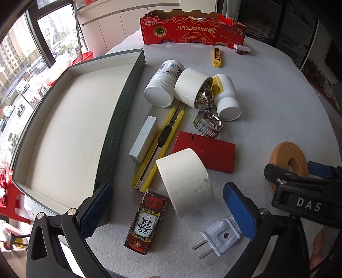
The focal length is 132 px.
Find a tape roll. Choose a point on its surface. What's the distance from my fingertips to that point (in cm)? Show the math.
Where the fingertips would meet: at (167, 180), depth ≈ 13.1 cm
Tape roll: at (185, 182), depth ≈ 8.1 cm
Forward = object depth - fingertip depth = 8.1 - 13.1 = -5.0 cm
Right of the fingertips ≈ 1.1 cm
Down from the fingertips ≈ -1.2 cm
Straight-line distance = sqrt(forward^2 + right^2 + down^2) = sqrt((-5.0)^2 + 1.1^2 + (-1.2)^2) = 5.3 cm
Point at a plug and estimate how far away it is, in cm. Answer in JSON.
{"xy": [221, 236], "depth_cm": 9.0}
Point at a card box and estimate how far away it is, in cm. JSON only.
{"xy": [144, 222], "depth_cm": 10.5}
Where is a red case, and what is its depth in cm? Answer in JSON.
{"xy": [210, 153], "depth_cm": 13.2}
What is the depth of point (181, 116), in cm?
16.1
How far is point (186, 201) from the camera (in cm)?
7.9
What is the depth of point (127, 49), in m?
0.282
